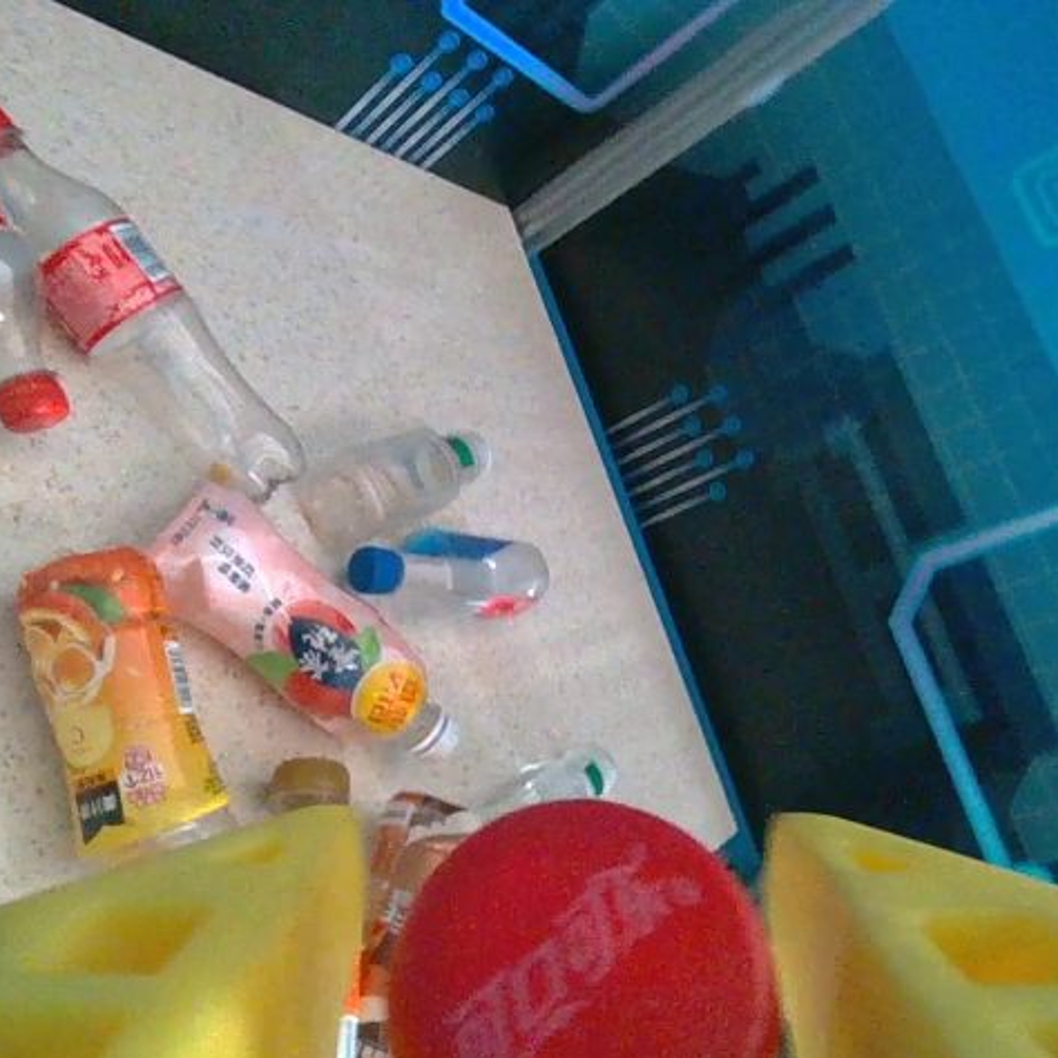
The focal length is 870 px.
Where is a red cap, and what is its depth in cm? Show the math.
Location: (583, 936)
Endpoints: (400, 934), (764, 934)
Apparent size = 764 − 400 = 364 px
True size ≈ 3.3 cm
Depth = focal length × true size ÷ apparent size = 870 × 3.3 ÷ 364 = 7.9 cm
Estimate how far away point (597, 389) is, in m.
0.963
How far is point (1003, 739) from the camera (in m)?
0.745
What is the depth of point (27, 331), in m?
0.408
